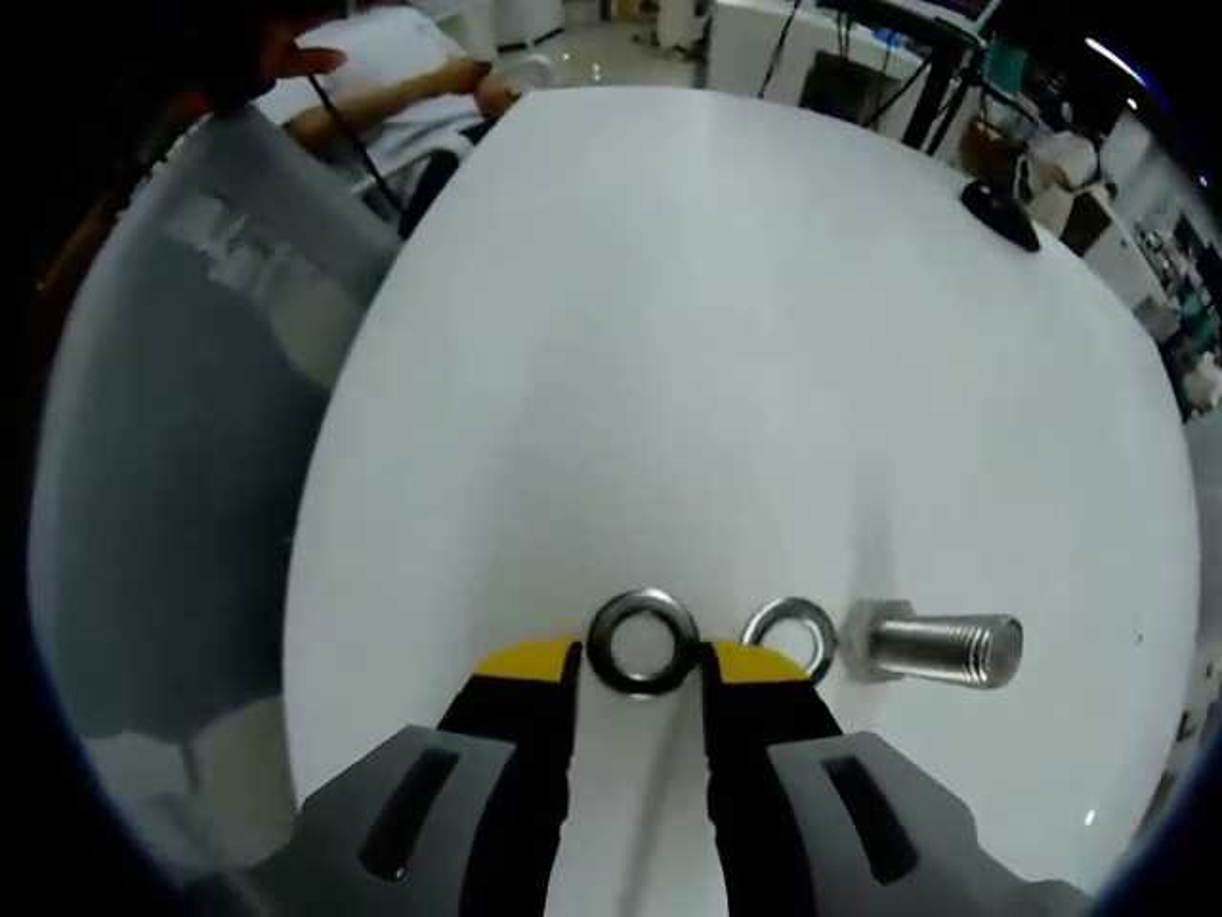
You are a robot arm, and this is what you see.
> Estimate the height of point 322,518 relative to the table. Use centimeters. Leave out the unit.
0.0
